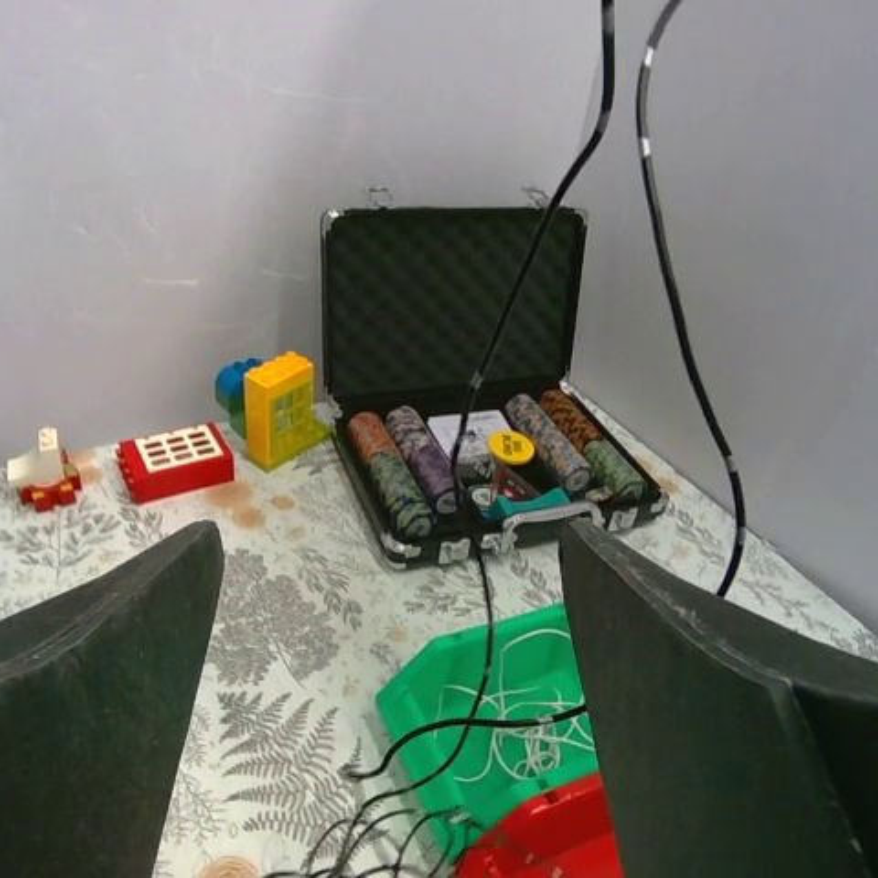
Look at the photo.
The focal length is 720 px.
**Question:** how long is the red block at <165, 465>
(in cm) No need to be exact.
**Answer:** around 11 cm

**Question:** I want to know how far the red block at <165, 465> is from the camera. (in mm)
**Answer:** around 682 mm

